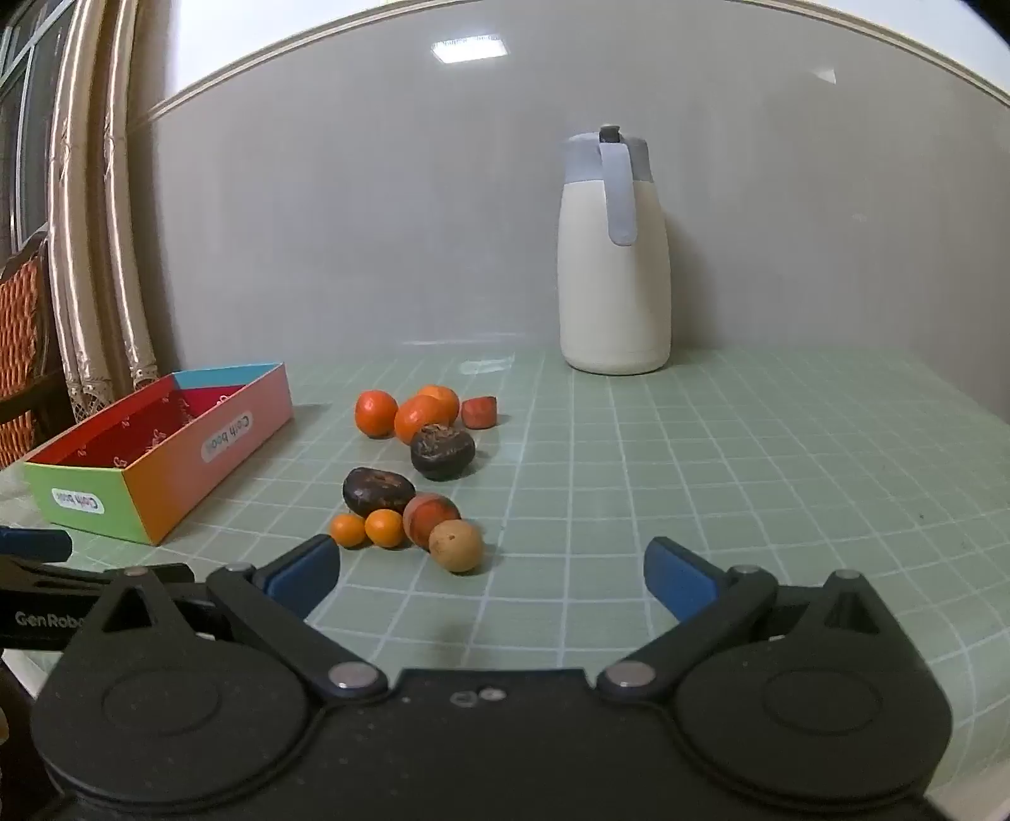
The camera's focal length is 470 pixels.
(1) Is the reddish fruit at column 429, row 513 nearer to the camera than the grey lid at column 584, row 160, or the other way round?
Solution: reddish fruit
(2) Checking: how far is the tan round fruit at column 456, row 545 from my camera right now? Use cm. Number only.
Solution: 21.4
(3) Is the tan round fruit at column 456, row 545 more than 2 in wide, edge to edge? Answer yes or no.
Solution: no
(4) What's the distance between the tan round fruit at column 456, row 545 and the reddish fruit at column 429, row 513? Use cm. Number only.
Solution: 2.6
